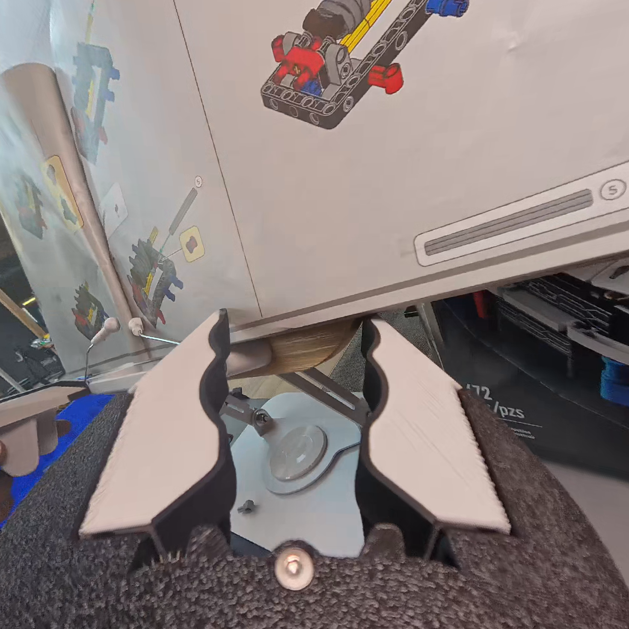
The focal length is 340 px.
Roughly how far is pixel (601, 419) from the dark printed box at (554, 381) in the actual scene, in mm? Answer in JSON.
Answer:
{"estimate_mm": 27}
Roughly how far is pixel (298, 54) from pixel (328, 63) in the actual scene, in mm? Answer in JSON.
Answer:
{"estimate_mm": 13}
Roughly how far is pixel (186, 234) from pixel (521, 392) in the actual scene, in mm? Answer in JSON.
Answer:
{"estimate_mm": 190}
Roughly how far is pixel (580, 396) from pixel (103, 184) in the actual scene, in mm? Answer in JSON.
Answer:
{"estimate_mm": 273}
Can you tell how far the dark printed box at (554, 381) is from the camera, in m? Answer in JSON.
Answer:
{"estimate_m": 0.168}
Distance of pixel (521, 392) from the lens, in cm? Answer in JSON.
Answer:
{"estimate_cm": 18.6}
